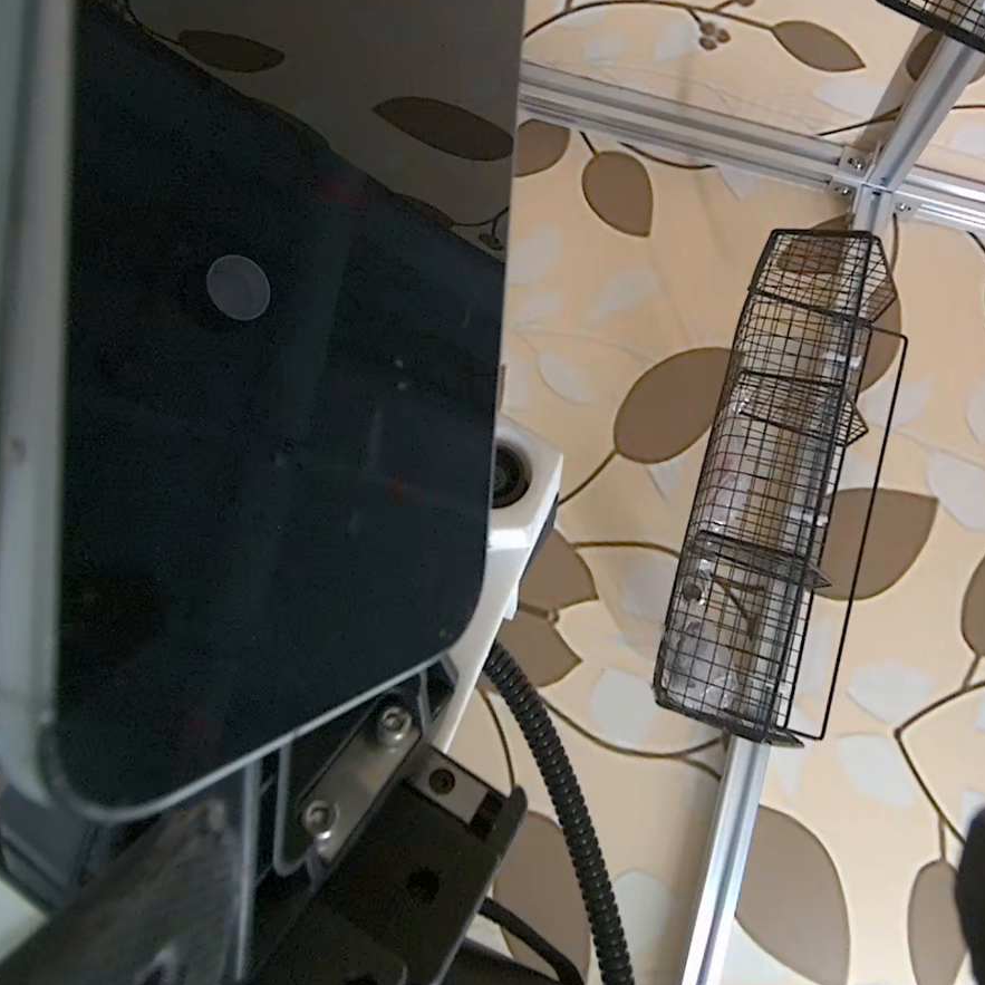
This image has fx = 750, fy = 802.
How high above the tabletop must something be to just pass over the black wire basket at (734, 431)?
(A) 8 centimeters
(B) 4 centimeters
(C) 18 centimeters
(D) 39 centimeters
(D)
